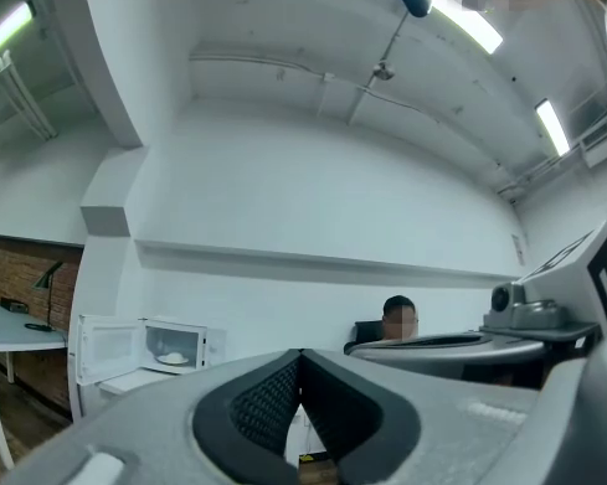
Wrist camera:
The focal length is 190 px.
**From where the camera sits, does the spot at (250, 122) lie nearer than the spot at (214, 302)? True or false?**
False.

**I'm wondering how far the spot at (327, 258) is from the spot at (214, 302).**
Around 82 centimetres, point to point.

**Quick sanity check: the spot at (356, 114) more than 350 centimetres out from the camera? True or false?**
False.

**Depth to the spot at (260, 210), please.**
127 centimetres.

